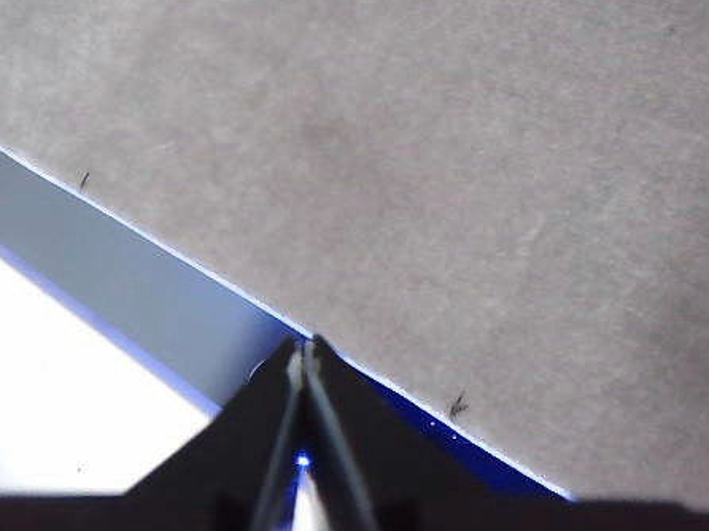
Point (536, 358) is how far from the camera? Use centimetres. Format: JSON -> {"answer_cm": 27.4}
Of point (7, 306) and point (650, 40), which is a longer way from the camera? Format: JSON -> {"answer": "point (7, 306)"}
For this image, determine the depth of point (199, 96). Use centimetres. Format: JSON -> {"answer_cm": 34.7}
How much farther away does point (7, 461) sit than point (684, 248)? Use centimetres. Format: JSON -> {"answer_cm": 8.2}
Work out how far point (94, 436) is from the camera's viewpoint. Use centimetres. Format: JSON -> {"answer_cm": 33.2}
Straight-line distance, point (7, 306) to point (684, 248)? Use centimetres. Format: JSON -> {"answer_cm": 31.5}
